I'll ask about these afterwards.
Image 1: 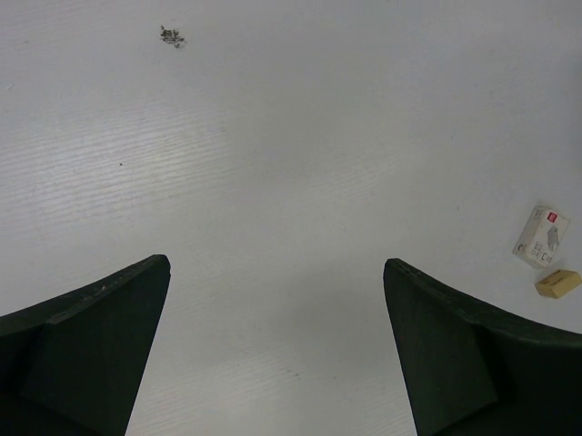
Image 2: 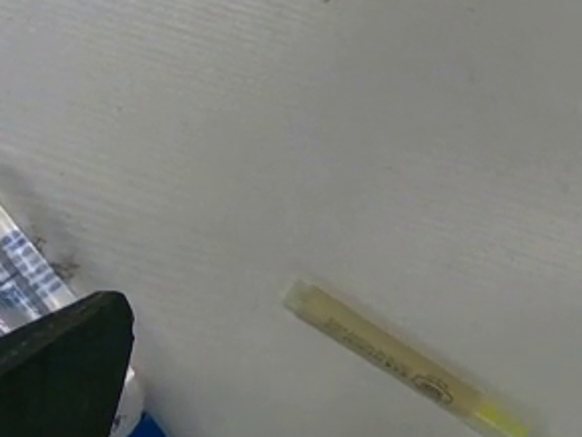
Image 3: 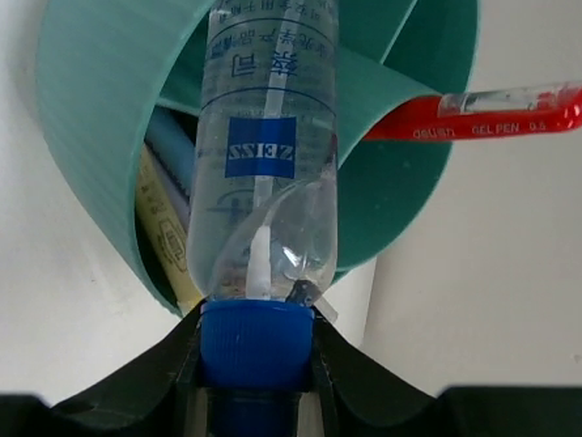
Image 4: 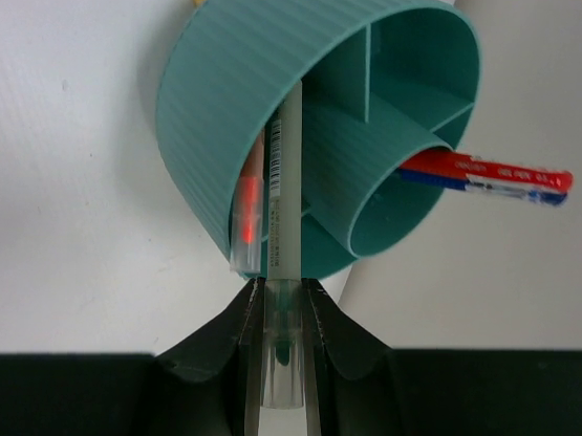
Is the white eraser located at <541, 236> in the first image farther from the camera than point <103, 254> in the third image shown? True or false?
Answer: True.
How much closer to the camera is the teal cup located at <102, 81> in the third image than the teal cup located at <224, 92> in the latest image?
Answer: 0.8 inches.
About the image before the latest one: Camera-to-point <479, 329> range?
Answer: ~16.8 inches.
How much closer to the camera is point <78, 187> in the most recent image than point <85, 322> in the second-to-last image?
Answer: 2.1 inches.
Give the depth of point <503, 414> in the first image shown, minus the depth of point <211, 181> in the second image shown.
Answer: -8.1 inches.
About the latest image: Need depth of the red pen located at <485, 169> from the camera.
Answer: ~6.3 inches.
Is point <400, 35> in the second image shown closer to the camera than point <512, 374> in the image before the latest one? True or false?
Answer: True.
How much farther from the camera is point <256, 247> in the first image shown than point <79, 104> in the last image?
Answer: 4.9 inches.
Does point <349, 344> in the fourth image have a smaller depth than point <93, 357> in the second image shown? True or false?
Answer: True.
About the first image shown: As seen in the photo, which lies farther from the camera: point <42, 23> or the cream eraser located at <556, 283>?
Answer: The cream eraser located at <556, 283>.
